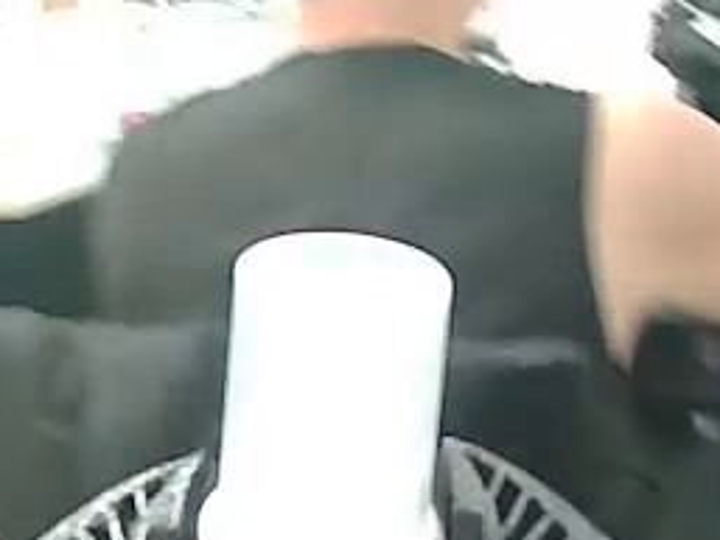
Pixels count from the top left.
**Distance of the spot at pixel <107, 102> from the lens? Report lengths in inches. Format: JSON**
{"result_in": 105.1}

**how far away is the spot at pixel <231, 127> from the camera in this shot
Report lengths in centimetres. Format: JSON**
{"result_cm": 74.0}

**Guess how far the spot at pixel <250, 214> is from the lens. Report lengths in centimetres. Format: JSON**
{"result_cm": 72.2}

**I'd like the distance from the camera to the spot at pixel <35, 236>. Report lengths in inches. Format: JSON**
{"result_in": 87.6}

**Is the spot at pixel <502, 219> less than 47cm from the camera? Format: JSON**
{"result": false}

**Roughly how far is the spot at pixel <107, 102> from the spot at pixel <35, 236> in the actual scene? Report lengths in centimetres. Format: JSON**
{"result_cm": 53.4}

